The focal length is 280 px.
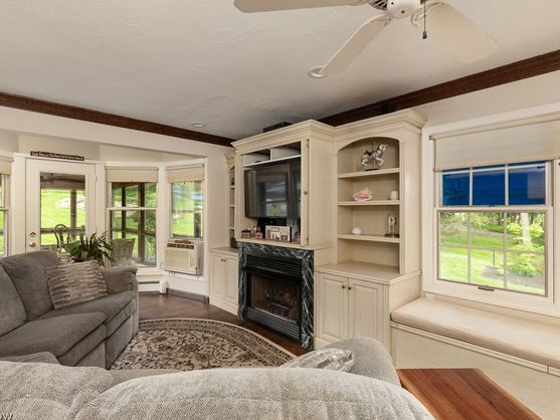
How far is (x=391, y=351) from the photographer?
7.56 feet

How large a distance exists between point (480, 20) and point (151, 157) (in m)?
4.53

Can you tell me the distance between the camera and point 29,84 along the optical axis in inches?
95.0

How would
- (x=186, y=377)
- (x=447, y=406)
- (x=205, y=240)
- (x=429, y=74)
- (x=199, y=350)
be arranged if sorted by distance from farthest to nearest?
1. (x=205, y=240)
2. (x=199, y=350)
3. (x=429, y=74)
4. (x=447, y=406)
5. (x=186, y=377)

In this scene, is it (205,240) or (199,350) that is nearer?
(199,350)

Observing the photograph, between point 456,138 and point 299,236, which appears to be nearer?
point 456,138

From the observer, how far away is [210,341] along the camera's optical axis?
2.95 metres

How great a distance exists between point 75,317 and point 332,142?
278 cm

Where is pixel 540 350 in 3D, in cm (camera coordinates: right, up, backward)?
(159, -86, -173)

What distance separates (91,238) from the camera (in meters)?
3.45

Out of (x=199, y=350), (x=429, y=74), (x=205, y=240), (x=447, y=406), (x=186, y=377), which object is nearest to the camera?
(x=186, y=377)

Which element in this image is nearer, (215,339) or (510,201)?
(510,201)

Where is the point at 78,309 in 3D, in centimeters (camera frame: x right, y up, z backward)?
(-173, -86, -241)

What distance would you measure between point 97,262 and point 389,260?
3.05 m

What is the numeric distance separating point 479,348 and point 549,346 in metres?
0.37

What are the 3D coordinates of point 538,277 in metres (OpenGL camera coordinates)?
(1.99, -0.52, -2.17)

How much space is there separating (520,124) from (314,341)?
8.35 ft

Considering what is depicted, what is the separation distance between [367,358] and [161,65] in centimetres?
230

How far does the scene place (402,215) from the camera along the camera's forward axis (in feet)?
8.26

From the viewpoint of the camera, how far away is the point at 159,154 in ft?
15.3

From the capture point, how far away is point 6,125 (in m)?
2.64

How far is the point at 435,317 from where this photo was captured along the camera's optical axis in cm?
220

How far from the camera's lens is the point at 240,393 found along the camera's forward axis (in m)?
0.63
